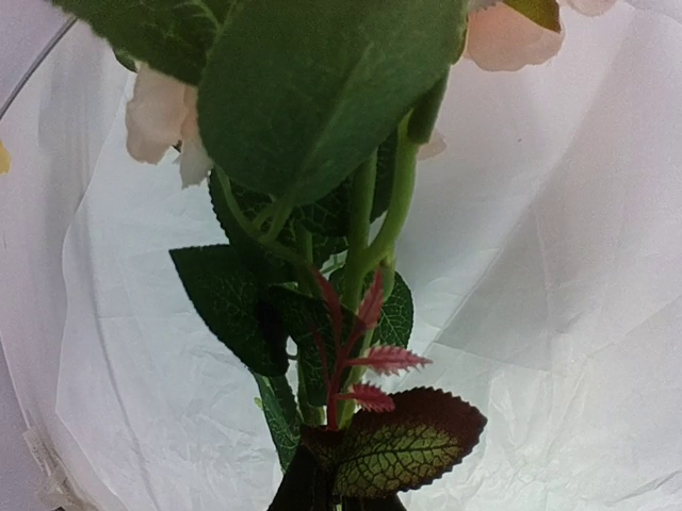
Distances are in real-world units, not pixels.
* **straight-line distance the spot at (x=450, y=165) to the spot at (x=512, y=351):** 8.0 centimeters
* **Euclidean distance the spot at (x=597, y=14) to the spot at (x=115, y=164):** 29.8 centimeters
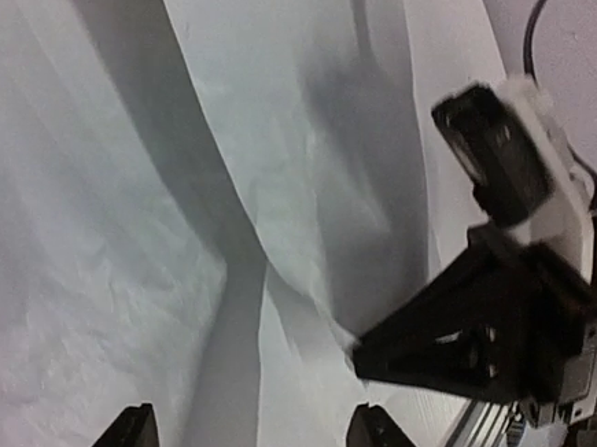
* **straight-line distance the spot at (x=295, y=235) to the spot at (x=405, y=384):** 8.8 centimeters
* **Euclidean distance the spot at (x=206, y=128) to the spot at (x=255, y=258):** 7.1 centimeters
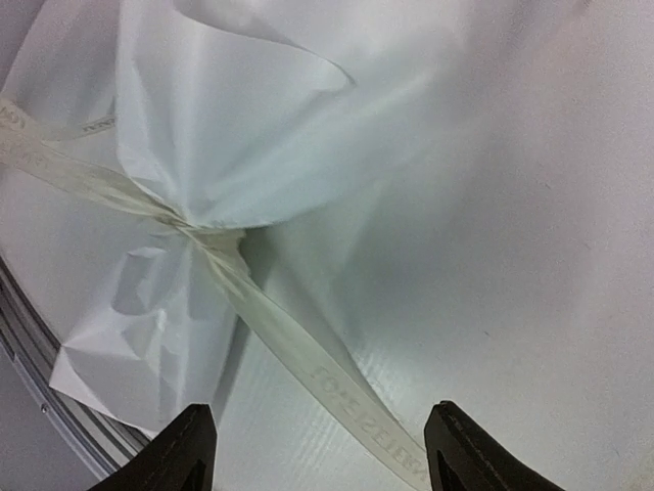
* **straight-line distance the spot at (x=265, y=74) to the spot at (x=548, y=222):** 16.5 centimeters
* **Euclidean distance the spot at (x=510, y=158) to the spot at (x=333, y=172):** 10.4 centimeters
